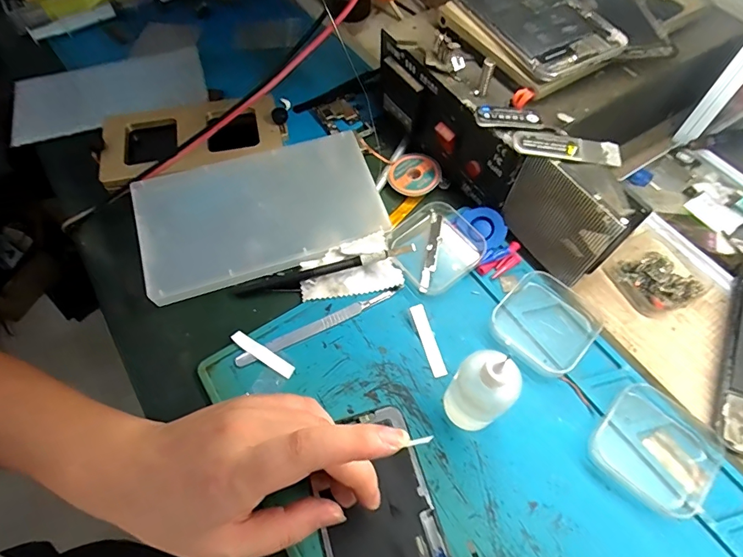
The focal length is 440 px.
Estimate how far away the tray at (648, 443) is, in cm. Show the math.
Edges: (606, 413), (708, 492)
Actual size ≈ 8.0 cm
Size in the image = √((708 − 606)² + (492 − 413)²) = 129 px
Distance = focal length × actual size ÷ size in the image = 440 × 8.0 ÷ 129 = 27.3 cm
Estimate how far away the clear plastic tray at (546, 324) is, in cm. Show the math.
Edges: (505, 294), (582, 358)
Actual size ≈ 7.1 cm
Size in the image = √((582 − 505)² + (358 − 294)²) = 100 px
Distance = focal length × actual size ÷ size in the image = 440 × 7.1 ÷ 100 = 31.2 cm
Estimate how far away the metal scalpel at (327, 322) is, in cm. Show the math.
Edges: (234, 363), (400, 288)
Actual size ≈ 13.2 cm
Size in the image = √((400 − 234)² + (363 − 288)²) = 182 px
Distance = focal length × actual size ÷ size in the image = 440 × 13.2 ÷ 182 = 31.9 cm
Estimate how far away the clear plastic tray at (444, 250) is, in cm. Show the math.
Edges: (404, 274), (469, 222)
Actual size ≈ 6.5 cm
Size in the image = √((469 − 404)² + (274 − 222)²) = 83 px
Distance = focal length × actual size ÷ size in the image = 440 × 6.5 ÷ 83 = 34.5 cm
